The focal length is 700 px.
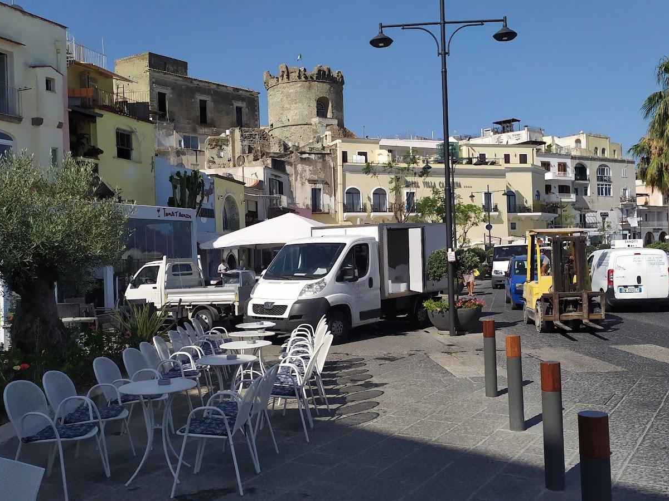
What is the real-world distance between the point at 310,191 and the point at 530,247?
3859cm

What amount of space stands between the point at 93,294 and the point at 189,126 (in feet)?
124

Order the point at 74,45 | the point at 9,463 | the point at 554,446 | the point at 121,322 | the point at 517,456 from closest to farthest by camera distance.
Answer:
1. the point at 9,463
2. the point at 554,446
3. the point at 517,456
4. the point at 121,322
5. the point at 74,45

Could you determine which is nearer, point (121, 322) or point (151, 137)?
point (121, 322)

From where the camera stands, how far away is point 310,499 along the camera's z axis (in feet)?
16.8

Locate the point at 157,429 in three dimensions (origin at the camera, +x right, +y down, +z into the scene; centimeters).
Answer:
(-179, 182, 724)

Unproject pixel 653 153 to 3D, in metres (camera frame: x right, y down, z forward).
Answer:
(18.00, -5.46, 38.86)

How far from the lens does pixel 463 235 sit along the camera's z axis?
53323mm

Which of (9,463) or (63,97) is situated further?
(63,97)

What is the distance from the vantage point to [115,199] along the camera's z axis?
9541mm

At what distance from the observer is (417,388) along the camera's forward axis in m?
8.99

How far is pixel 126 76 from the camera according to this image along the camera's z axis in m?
56.0

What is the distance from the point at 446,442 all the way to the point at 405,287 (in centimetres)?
1001

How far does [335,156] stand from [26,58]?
3325 cm

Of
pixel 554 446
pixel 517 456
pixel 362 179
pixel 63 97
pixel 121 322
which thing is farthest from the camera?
pixel 362 179

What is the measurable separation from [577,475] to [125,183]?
27218mm

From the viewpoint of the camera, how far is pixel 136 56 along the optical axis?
54288 mm

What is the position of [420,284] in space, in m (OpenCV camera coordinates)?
(2.02, 0.79, 16.40)

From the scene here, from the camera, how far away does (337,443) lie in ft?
21.6

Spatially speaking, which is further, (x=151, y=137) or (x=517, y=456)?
(x=151, y=137)

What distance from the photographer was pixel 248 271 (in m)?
19.4

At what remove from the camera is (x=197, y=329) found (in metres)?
10.6

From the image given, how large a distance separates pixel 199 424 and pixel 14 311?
8599 mm
